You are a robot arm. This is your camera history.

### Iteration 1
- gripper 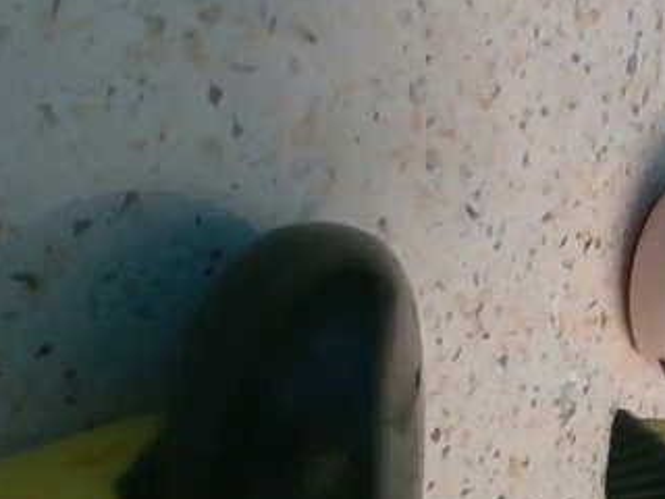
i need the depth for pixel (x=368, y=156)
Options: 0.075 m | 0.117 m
0.117 m

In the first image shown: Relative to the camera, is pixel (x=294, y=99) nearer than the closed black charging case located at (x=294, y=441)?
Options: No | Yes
No

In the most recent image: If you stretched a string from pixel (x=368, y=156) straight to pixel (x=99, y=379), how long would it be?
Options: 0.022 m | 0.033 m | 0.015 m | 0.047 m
0.047 m


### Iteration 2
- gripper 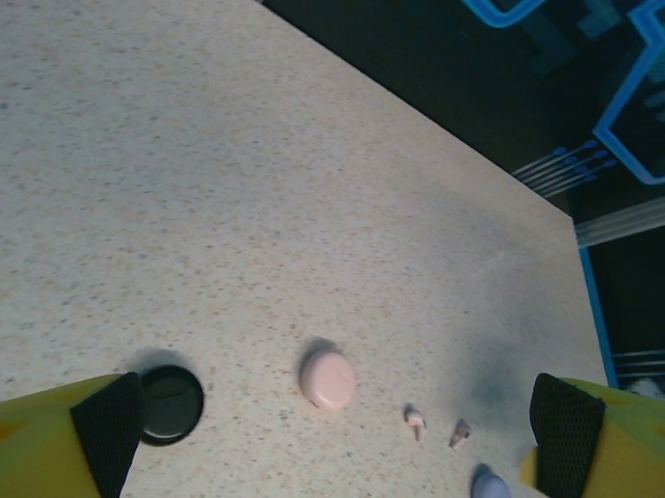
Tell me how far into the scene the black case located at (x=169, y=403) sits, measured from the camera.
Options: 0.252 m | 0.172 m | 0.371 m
0.252 m

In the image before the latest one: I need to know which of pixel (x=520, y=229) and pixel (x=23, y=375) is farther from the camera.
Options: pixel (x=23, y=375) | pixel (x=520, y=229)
pixel (x=520, y=229)

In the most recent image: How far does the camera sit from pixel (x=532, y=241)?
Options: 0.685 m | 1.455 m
0.685 m

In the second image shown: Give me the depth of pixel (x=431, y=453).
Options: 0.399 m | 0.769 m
0.399 m

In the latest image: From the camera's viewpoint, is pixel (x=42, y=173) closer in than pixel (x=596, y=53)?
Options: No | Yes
Yes

